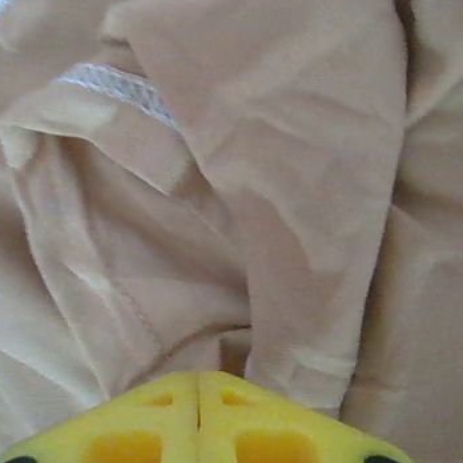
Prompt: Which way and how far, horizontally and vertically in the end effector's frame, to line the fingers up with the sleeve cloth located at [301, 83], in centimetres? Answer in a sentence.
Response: Aligning the claw with the sleeve cloth located at [301, 83] in the tool frame takes 2.1 cm right and 4.8 cm up.

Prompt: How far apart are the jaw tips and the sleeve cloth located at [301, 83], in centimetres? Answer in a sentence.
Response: The separation between the fingertips and the sleeve cloth located at [301, 83] measures 6.3 cm.

